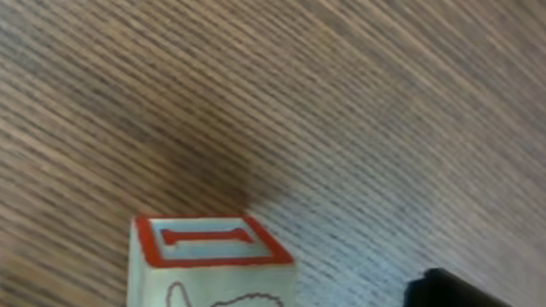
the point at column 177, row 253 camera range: 10 centimeters
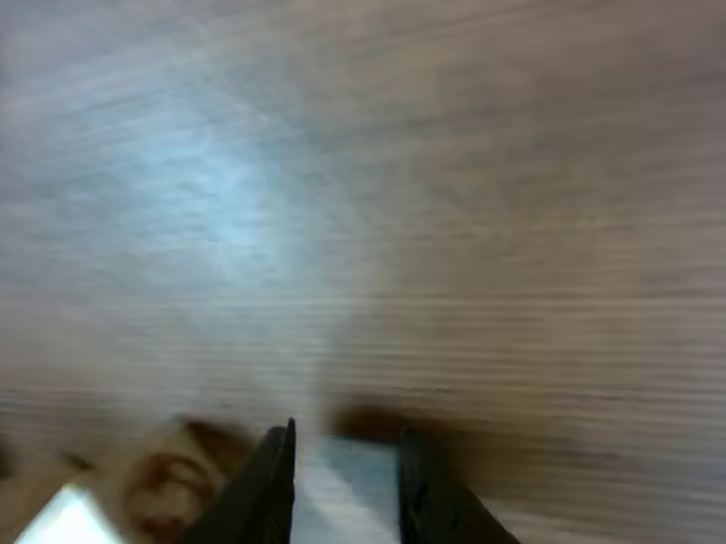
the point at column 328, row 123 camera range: 9 centimeters
